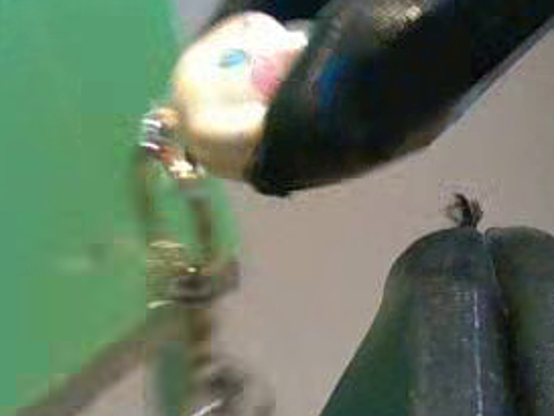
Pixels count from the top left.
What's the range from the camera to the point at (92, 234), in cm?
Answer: 41.5
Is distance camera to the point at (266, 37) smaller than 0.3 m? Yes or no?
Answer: yes
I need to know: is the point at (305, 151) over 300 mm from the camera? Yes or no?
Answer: no
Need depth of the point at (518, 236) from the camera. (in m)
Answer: 0.087
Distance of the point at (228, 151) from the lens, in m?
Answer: 0.139
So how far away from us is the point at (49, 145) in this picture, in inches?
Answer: 15.5
